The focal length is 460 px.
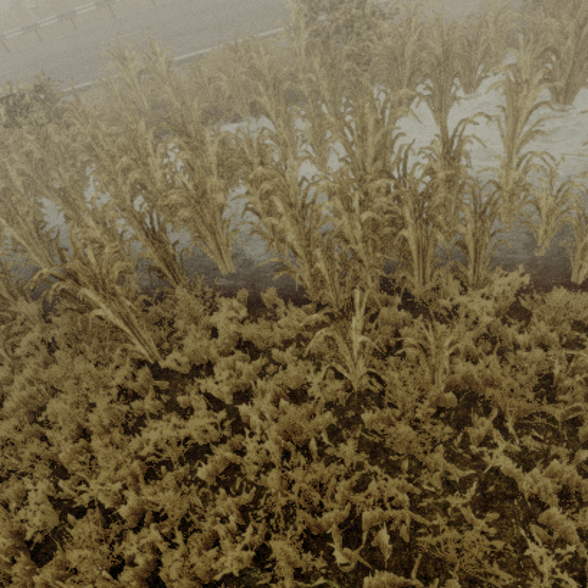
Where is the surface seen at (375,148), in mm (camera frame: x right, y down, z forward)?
(1205, -2245, 7236)

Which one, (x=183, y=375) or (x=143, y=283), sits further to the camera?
(x=143, y=283)

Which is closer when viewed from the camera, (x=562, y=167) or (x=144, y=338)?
(x=144, y=338)

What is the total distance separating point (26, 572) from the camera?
4.45m

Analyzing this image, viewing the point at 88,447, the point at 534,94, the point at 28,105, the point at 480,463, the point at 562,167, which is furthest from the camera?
the point at 28,105

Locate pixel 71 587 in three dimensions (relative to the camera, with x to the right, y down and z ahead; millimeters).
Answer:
(-2096, 2734, 4142)

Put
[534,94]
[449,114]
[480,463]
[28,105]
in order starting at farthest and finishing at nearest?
1. [28,105]
2. [449,114]
3. [534,94]
4. [480,463]

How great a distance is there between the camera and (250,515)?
4.53m

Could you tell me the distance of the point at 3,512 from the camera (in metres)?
4.96

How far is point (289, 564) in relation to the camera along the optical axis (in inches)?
166

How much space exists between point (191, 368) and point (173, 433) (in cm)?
123

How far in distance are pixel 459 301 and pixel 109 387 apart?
4.40 meters

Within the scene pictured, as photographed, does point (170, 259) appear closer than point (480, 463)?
No

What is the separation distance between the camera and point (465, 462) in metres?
4.68

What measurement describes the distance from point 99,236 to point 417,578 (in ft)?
18.5

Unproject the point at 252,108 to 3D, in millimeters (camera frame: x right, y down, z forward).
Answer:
(-1040, -4387, 10675)

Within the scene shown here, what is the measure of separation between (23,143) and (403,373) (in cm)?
946

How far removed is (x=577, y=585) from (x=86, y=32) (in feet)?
74.4

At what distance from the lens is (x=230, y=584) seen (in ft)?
14.1

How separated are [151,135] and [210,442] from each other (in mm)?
5956

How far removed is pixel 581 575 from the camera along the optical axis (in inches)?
157

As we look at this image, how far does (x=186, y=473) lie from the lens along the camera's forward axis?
5052 mm

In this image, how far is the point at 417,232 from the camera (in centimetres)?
526
